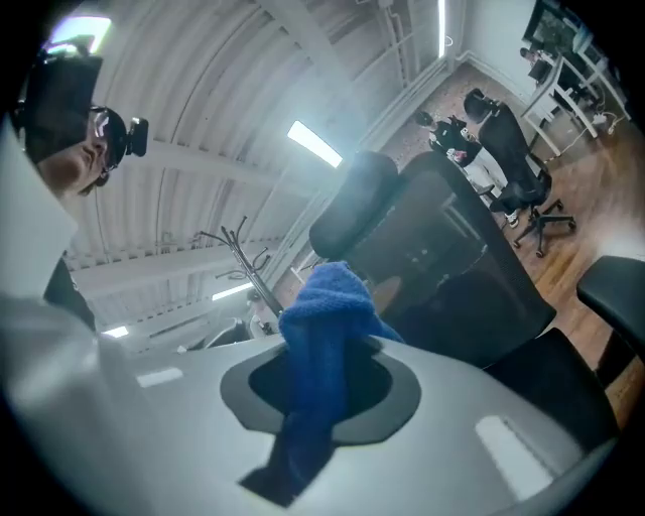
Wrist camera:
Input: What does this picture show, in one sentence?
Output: It shows a tilted wide-angle view of an office-like room, with a piece of fabric on a table in front of an empty chair and several people around.
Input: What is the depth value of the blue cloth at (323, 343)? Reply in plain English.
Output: It's 3.1 in away.
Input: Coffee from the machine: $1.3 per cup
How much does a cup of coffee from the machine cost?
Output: $1.3 per cup
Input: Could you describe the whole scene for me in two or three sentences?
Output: A blue, fuzzy piece of fabric sits on a dark mat on a pale table, with a black office chair pulled up behind it. A person wearing glasses and a head-mounted device is at the left edge, and more people are sitting further back. The room has a wooden floor, a white ribbed ceiling and bright strip lights.
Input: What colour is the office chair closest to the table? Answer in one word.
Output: Black
